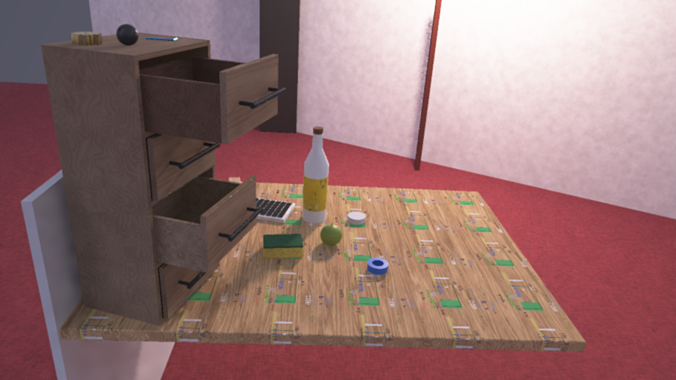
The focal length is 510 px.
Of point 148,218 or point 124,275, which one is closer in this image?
point 148,218

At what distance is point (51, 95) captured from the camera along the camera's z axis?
96.0cm

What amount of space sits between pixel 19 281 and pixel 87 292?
155.6cm

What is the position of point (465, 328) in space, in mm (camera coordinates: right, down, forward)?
(292, 318, 1164)

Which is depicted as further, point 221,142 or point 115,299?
point 115,299

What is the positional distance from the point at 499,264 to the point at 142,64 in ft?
3.52

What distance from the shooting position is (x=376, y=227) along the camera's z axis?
1602 millimetres

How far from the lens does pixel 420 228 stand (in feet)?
5.28

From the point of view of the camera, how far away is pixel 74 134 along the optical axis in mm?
980

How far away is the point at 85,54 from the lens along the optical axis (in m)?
0.91

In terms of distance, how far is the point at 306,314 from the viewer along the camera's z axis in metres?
1.18

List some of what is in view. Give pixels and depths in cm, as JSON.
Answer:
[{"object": "gear", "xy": [87, 38], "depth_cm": 94.7}, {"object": "ball", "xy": [127, 35], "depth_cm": 95.3}, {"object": "cap", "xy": [356, 218], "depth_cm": 161.3}]

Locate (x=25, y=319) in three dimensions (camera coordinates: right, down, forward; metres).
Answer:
(-1.312, 0.543, 2.128)

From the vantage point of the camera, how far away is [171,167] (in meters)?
1.03

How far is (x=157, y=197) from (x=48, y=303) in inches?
12.84

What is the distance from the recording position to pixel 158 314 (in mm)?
1096

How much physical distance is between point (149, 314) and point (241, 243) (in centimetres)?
39.4

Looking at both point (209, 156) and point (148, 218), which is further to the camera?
point (209, 156)
